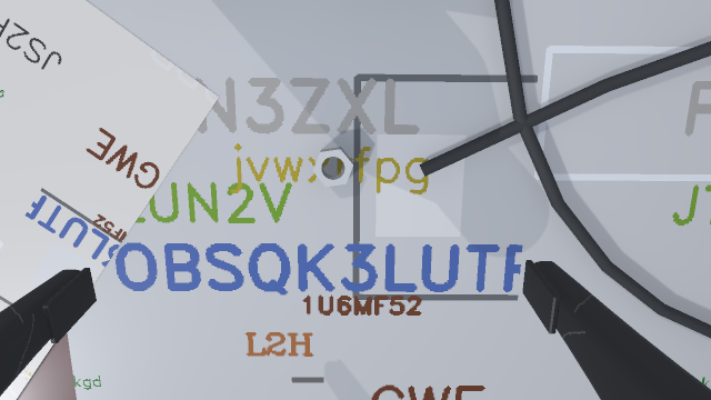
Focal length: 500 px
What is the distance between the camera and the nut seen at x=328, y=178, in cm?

approximately 18.1cm

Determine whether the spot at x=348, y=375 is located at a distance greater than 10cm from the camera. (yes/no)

yes

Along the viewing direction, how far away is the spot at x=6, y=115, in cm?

approximately 18.1cm

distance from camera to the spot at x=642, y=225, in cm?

approximately 19.3cm

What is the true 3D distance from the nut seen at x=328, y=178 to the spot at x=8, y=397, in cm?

approximately 16.4cm

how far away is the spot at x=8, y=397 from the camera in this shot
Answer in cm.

approximately 20.8cm

